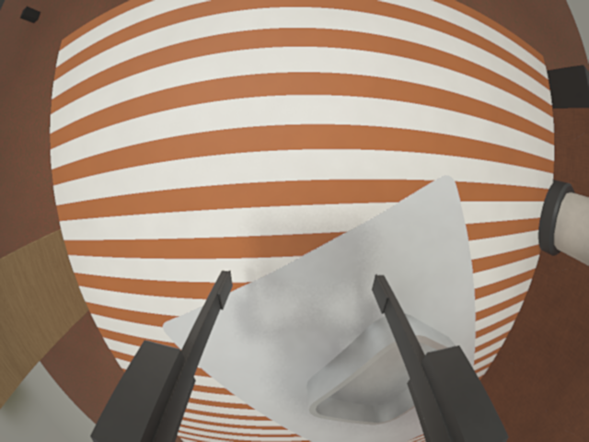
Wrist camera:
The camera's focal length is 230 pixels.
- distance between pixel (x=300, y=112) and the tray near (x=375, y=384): 25.3 cm
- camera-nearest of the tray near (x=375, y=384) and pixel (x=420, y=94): pixel (x=420, y=94)
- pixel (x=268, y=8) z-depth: 10.1 cm
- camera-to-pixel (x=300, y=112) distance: 12.2 cm
